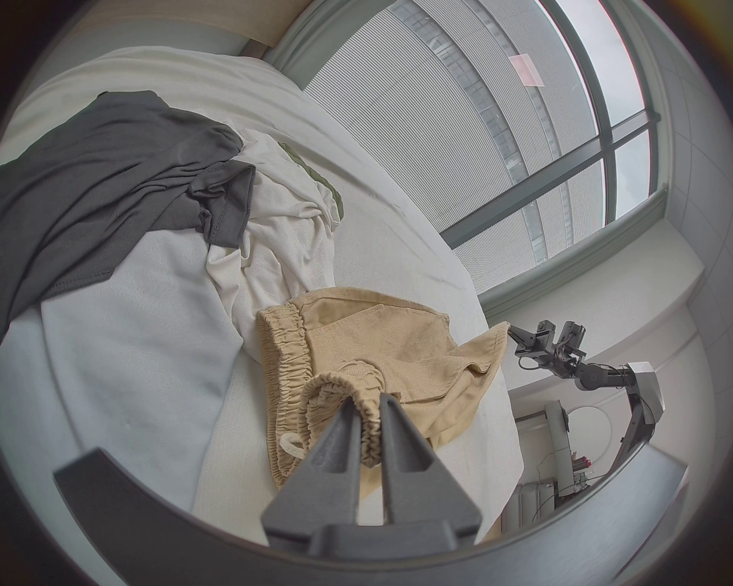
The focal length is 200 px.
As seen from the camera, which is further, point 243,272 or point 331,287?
point 331,287

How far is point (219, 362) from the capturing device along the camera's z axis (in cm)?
11.3

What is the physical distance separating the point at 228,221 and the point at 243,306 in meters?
0.068

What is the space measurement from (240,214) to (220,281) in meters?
0.061

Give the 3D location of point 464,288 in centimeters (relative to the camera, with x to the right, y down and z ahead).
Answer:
(52.9, -2.7, 100.1)

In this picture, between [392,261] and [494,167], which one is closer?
[392,261]

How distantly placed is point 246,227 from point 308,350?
11.1 cm

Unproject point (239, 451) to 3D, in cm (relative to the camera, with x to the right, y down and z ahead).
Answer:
(-8.9, 11.1, 10.1)

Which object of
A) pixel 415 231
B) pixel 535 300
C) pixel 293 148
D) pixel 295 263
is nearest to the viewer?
pixel 295 263

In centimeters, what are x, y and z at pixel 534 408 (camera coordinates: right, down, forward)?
(189.9, 130.0, 159.9)

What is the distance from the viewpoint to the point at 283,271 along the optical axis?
0.520 ft

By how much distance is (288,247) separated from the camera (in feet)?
0.522

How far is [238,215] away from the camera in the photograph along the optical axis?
0.138m

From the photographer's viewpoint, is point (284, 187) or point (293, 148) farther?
point (293, 148)

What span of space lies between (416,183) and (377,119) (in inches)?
17.85

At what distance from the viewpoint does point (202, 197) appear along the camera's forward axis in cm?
12.1

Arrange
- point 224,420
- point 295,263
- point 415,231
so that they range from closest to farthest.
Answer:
point 224,420
point 295,263
point 415,231

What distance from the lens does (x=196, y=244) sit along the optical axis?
0.110m

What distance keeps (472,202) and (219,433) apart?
1602 mm

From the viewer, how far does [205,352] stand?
4.17 inches

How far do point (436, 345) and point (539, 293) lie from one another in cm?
193.6

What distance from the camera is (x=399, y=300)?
330mm

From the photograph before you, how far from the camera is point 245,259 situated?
0.138 metres
